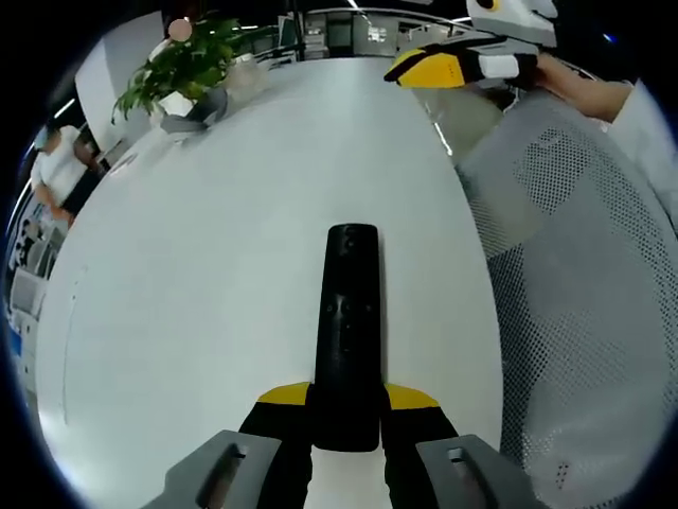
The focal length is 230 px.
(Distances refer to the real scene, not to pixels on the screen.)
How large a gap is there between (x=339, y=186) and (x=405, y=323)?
147 millimetres

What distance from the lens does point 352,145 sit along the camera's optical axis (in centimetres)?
25.4

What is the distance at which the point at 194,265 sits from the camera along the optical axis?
17.3 cm

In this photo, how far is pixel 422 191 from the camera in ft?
0.689

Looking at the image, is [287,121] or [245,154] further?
[287,121]

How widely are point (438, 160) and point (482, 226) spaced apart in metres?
0.109

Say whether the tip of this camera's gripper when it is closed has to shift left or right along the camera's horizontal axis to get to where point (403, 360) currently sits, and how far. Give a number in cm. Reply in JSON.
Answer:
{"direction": "right", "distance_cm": 3.7}

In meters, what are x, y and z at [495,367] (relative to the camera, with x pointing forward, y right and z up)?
(0.126, 0.104, -0.067)

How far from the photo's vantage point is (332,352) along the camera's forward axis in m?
0.117

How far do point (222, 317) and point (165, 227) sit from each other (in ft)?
0.541

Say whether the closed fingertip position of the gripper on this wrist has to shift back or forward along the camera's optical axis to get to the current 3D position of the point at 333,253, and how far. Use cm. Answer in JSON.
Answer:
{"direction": "forward", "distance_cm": 2.2}

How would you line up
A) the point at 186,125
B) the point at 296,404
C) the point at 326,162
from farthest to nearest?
the point at 186,125 → the point at 326,162 → the point at 296,404

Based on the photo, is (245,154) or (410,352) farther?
(245,154)

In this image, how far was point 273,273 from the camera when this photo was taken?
16.7 centimetres

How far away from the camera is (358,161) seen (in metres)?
0.235

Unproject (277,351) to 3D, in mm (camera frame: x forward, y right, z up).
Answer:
(139, -50, -52)

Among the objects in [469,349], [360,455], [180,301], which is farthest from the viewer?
[180,301]

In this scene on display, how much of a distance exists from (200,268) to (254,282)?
0.207 feet

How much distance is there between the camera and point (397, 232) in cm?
18.4

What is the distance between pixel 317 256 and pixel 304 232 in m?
0.027

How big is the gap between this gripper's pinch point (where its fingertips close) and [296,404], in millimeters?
47

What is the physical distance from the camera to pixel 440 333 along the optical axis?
0.465 ft

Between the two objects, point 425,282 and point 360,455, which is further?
point 425,282

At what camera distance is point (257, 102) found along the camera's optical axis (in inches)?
15.74

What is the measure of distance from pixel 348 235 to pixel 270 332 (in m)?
0.085

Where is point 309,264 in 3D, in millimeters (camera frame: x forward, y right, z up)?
(170, -31, 7)

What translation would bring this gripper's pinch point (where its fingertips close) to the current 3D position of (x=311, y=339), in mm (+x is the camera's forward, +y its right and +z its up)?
(19, -23, 7)
